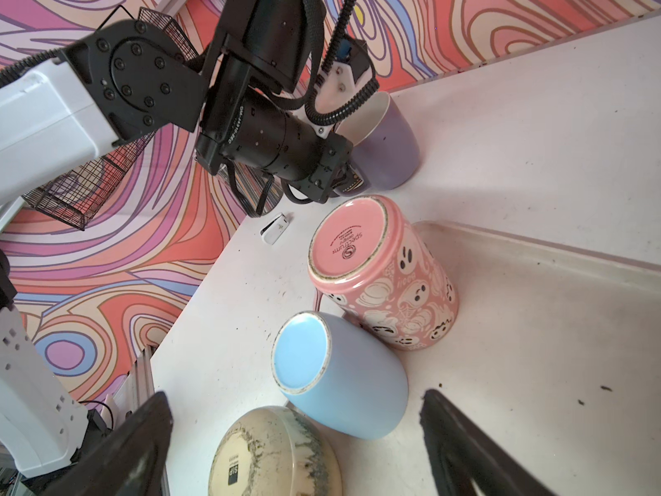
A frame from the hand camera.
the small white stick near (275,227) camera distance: 511 mm.
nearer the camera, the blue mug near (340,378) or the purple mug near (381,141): The blue mug.
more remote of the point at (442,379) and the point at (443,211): The point at (443,211).
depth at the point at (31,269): 475 mm.
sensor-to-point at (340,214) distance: 241 mm.
